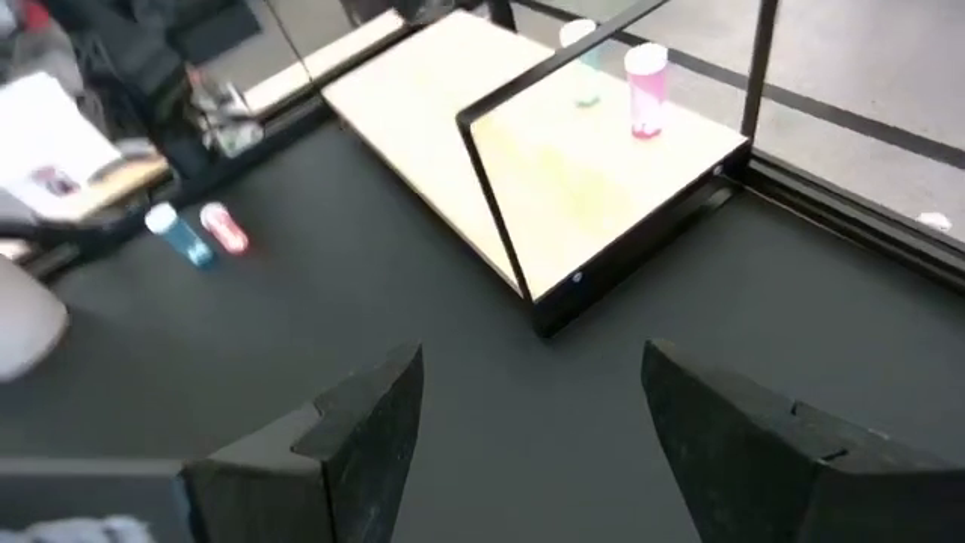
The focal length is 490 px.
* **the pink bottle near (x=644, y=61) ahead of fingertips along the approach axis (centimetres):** 26.2
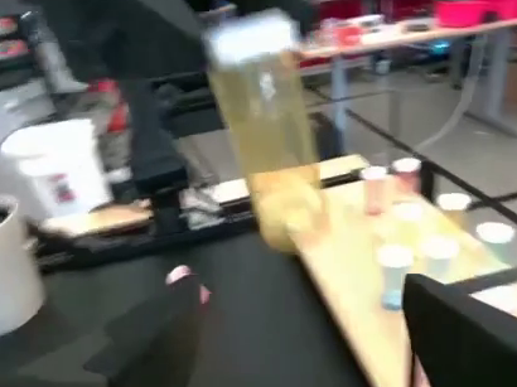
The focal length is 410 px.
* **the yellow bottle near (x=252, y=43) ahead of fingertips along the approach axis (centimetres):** 1.8
